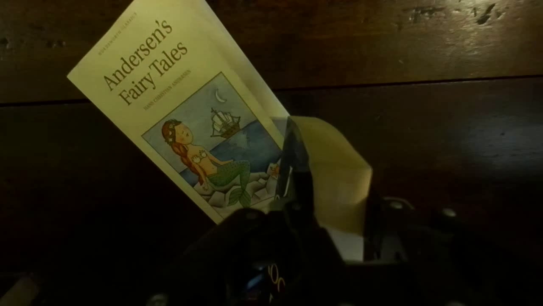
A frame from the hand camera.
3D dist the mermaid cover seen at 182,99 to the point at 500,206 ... 31.6 cm.
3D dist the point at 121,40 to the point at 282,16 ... 12.8 cm.
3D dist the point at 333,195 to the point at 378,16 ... 16.7 cm.
